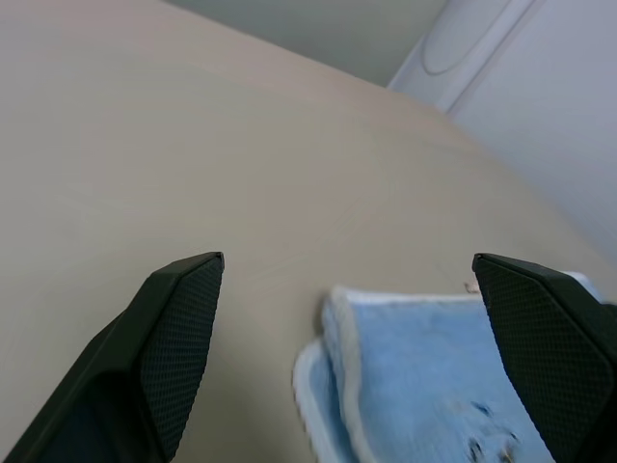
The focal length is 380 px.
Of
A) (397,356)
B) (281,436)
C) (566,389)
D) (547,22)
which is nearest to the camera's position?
(566,389)

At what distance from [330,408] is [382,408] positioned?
24mm

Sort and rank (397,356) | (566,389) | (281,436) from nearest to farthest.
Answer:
(566,389)
(281,436)
(397,356)

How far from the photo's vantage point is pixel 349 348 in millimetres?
186

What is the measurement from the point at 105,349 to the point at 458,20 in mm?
1099

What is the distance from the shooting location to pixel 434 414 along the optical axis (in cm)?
17.9

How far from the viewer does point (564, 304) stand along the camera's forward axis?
0.225ft

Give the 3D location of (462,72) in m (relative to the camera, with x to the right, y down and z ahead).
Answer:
(0.377, -0.394, 0.926)

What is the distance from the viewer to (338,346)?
18.8 centimetres

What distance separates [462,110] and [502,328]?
37.94 inches

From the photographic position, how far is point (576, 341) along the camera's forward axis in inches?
2.53

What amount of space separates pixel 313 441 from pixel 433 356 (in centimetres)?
9.3

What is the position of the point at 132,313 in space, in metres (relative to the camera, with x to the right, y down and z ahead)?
(-0.031, 0.014, 0.067)

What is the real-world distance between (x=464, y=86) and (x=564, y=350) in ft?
3.260

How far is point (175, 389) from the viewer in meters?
0.070

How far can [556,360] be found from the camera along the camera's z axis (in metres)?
0.069

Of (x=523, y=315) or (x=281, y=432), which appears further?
(x=281, y=432)

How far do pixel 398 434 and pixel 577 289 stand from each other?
11.8 centimetres

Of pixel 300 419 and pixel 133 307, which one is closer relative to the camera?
pixel 133 307

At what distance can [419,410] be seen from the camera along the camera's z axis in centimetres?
17.7

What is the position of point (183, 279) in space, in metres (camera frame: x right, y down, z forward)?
(-0.025, 0.009, 0.077)

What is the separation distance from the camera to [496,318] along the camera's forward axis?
92mm
